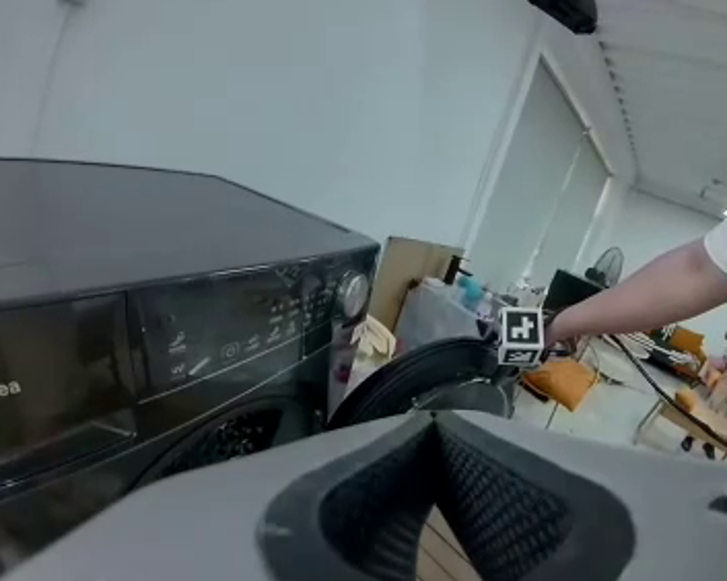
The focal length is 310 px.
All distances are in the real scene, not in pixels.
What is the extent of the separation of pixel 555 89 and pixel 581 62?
0.330 meters

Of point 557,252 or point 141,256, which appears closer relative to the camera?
point 141,256

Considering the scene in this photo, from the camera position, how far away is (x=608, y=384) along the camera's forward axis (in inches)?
108.60

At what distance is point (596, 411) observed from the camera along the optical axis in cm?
231.8

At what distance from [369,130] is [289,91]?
0.365 meters

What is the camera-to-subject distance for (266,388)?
0.359 metres

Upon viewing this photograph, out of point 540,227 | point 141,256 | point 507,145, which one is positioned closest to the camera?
point 141,256

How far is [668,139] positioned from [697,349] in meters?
3.326

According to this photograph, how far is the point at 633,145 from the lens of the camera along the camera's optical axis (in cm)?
293.6

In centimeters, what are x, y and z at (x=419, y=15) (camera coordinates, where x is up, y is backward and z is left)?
(113.5, -99.0, -18.1)

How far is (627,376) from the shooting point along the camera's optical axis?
2.934 meters

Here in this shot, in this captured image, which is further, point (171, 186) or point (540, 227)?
point (540, 227)

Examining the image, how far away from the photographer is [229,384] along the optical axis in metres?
0.302

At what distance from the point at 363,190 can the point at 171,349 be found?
1165mm

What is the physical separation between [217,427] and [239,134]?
92.2cm

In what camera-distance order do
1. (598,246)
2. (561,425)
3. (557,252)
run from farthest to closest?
(598,246)
(557,252)
(561,425)

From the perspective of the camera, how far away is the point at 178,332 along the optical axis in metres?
0.233

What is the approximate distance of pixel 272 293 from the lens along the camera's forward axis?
310mm

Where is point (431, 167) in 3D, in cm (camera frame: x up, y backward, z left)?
(61.2, -144.4, -32.6)

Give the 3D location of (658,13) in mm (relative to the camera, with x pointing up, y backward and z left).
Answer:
(1729, -928, -1754)

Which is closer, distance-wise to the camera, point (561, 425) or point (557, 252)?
point (561, 425)

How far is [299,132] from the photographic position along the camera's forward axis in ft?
3.366

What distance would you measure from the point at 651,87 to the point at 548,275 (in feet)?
8.659
